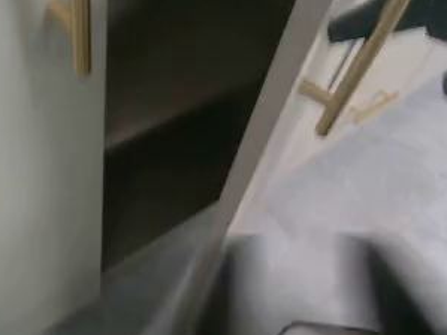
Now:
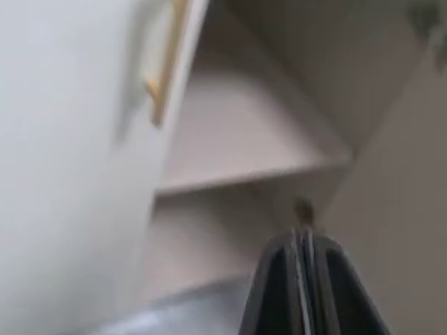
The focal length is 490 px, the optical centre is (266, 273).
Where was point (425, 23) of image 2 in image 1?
out of view
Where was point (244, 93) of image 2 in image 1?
out of view
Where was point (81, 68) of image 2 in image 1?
out of view
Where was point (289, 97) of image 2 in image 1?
out of view
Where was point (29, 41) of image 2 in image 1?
out of view
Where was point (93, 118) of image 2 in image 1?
out of view
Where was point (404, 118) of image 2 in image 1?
out of view
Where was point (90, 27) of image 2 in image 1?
out of view
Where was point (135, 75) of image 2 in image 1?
out of view
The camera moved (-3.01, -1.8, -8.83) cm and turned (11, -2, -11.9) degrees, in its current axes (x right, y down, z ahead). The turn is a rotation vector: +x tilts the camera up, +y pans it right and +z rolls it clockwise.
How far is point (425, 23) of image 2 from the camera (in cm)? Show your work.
Same point in image 1: out of view, so can't triangulate
Depth by eye: about 64.1 cm
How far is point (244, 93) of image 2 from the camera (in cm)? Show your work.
Same point in image 1: out of view, so can't triangulate
Depth by eye: about 77.5 cm
